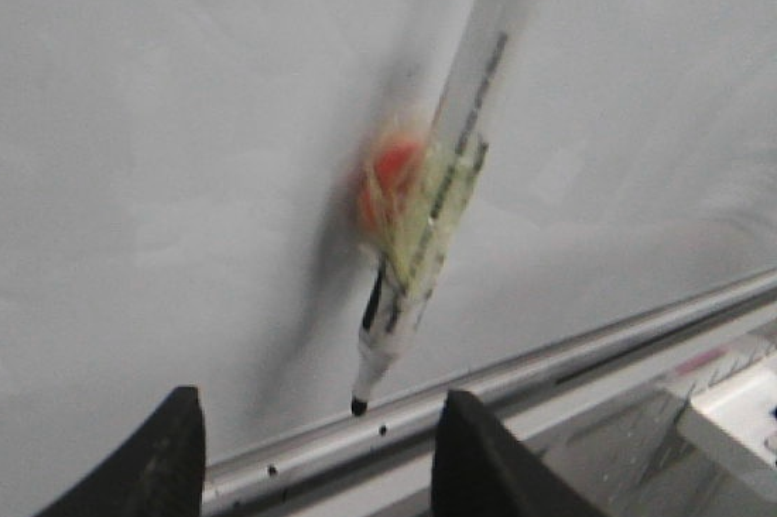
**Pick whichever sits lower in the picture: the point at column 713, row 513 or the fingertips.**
the point at column 713, row 513

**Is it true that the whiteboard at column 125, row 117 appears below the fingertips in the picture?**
no

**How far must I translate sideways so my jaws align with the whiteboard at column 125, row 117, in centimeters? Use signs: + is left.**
3.7

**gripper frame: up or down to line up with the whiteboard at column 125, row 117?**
up

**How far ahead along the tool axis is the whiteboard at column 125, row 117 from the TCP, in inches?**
1.4

